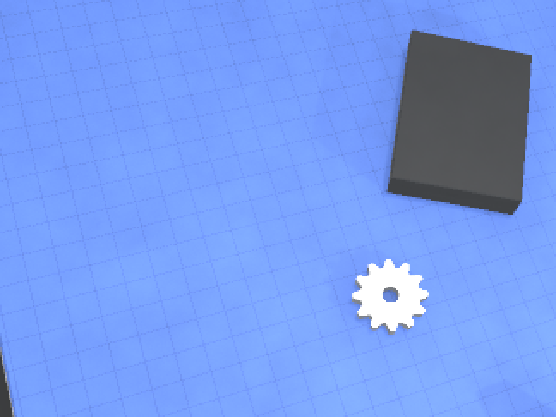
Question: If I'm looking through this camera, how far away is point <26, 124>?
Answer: ~503 mm

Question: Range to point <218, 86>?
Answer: ~512 mm

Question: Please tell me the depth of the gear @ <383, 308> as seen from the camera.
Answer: ~432 mm

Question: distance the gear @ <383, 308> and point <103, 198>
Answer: ~194 mm

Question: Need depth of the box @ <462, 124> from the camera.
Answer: ~467 mm

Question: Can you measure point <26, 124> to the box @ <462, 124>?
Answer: ~289 mm

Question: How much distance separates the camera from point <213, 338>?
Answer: ~438 mm

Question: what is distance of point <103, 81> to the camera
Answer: ~515 mm

